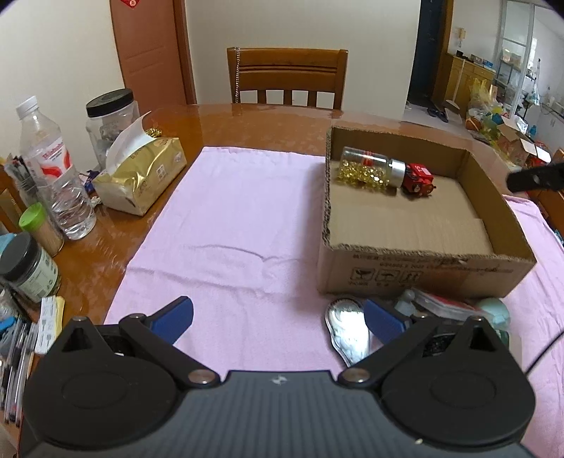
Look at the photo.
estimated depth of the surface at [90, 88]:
87.4 cm
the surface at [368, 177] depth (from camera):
34.6 cm
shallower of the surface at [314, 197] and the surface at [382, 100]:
the surface at [314, 197]
